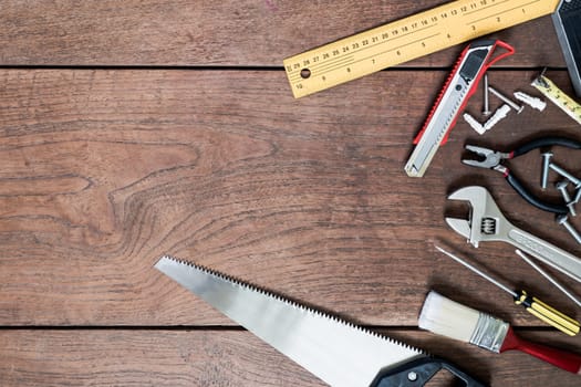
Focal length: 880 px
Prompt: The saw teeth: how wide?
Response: 0.4 centimetres

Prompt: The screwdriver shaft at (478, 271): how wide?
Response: 0.5 centimetres

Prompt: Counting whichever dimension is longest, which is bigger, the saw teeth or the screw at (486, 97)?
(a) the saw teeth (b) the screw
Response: (a) the saw teeth

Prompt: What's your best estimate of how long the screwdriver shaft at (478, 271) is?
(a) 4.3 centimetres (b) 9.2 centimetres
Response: (b) 9.2 centimetres

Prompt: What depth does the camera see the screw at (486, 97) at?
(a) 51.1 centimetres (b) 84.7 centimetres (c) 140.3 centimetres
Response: (b) 84.7 centimetres

